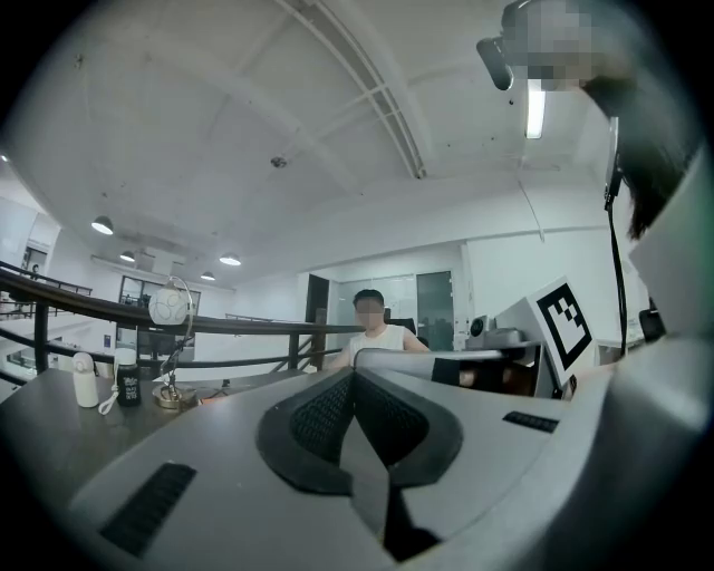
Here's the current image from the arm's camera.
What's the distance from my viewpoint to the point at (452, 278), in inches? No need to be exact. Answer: 137 in
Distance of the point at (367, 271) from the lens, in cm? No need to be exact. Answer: 469 cm
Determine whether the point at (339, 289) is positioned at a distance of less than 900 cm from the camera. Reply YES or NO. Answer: YES
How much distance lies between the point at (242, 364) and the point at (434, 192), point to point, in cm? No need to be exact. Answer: 309 cm
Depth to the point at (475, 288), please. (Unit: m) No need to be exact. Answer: 1.84 m
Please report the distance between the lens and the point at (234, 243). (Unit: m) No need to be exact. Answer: 4.18 m
